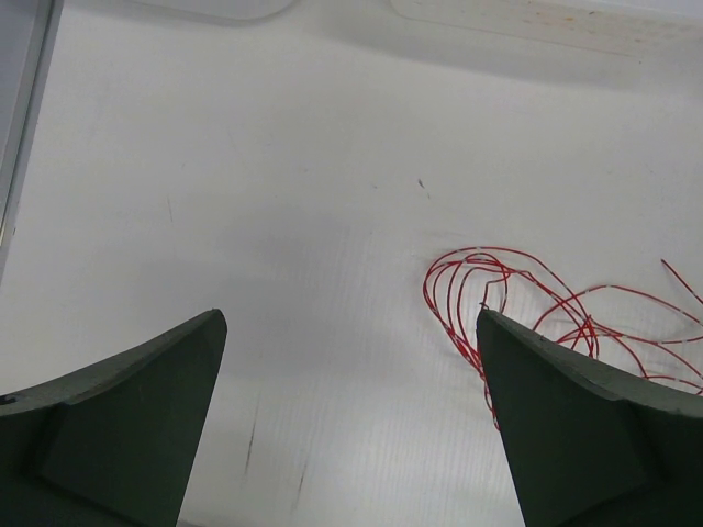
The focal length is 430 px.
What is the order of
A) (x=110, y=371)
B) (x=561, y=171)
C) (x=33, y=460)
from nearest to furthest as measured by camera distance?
(x=33, y=460)
(x=110, y=371)
(x=561, y=171)

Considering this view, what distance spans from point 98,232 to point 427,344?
0.257m

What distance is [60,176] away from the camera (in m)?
0.330

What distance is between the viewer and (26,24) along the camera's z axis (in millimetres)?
356

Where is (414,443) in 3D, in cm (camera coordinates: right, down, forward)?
(5.6, 11.9, 30.2)

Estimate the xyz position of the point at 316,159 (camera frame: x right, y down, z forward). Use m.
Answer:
(-0.014, -0.083, 0.315)

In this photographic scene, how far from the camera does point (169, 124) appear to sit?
0.325 meters

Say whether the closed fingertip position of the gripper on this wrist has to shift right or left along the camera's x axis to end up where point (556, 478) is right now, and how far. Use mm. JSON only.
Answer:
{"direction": "right", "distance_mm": 49}

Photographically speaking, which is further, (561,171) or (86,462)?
(561,171)

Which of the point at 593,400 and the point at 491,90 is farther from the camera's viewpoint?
the point at 491,90

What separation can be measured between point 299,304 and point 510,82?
223mm

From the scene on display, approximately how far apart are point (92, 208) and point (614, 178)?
38.3 centimetres

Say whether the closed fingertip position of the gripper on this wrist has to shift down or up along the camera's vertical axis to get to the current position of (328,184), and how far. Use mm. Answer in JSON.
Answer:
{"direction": "up", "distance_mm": 82}

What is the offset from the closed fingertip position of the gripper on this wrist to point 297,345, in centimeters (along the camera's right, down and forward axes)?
(-2.7, 3.4, 16.1)

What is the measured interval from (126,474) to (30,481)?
0.088 ft

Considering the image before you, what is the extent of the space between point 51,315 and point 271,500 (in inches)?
8.41

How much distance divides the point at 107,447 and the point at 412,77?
1.004 ft

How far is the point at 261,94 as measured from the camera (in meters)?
0.320

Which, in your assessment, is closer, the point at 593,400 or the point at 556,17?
the point at 593,400

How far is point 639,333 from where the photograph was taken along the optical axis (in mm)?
292

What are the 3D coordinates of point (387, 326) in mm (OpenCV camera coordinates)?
(36, 37, 306)

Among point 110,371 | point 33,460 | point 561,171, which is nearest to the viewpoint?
point 33,460

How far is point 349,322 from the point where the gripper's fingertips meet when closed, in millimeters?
160

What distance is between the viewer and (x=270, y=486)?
12.19 inches

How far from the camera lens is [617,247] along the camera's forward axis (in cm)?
29.5

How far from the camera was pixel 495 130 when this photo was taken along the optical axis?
306mm

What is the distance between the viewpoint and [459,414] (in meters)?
0.300
